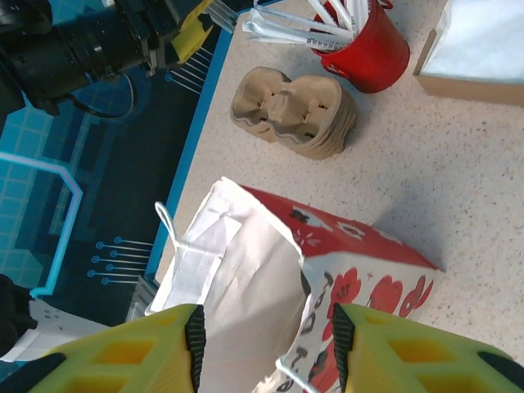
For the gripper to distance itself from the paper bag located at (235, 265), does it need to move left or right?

right

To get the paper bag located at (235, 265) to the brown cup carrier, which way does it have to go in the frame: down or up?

up

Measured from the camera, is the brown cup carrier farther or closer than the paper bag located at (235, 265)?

farther

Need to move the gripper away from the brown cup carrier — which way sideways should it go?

left

